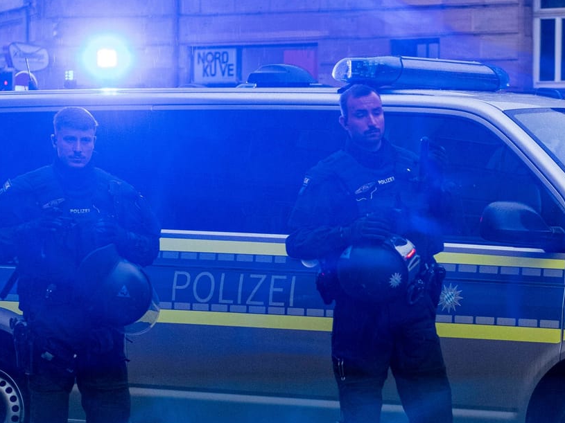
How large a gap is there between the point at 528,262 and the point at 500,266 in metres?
0.13

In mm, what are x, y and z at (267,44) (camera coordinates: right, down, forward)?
(-244, -2725, 28326)

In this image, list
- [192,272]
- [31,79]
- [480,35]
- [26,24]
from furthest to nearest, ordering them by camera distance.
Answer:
[26,24], [480,35], [31,79], [192,272]

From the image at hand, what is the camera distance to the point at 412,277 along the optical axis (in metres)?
6.95

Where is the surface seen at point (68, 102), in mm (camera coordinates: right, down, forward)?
(-1062, -544, 8709)

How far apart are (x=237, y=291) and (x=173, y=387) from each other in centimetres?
60

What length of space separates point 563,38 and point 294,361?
729 inches

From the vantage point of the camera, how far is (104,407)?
7173 mm

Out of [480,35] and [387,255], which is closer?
[387,255]

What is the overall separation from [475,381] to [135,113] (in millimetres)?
2249

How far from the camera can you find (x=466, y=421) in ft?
24.7

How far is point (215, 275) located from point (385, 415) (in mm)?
1080

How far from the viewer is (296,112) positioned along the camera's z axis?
26.7 feet

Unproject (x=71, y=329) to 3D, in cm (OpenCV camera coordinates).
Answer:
(-86, 48, 711)

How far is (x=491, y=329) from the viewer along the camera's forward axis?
24.5ft

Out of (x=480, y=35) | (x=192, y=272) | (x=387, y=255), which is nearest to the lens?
(x=387, y=255)

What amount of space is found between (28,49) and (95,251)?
1159 cm

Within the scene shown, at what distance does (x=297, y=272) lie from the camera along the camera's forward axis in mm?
7929

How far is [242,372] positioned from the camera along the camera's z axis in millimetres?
8111

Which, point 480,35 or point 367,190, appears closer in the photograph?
point 367,190

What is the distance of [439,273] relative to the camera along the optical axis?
23.3 feet

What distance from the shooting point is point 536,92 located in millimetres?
8753

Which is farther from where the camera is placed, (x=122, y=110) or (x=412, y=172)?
(x=122, y=110)
